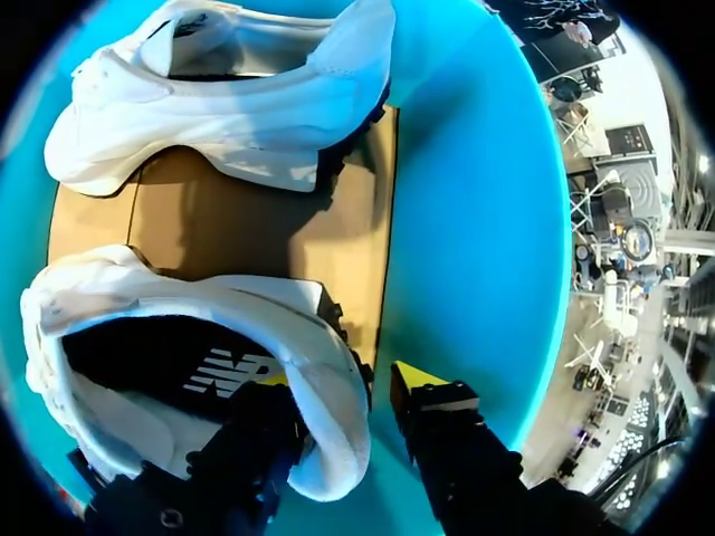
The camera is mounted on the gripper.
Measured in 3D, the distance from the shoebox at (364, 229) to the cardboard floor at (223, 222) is 103mm.
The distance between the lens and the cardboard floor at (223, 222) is 143mm.
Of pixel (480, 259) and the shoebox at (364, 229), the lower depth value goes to pixel (480, 259).
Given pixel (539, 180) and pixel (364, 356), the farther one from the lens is pixel (364, 356).
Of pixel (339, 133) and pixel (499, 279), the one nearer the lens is pixel (499, 279).
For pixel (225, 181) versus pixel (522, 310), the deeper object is pixel (225, 181).
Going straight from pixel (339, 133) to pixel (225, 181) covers 92mm.
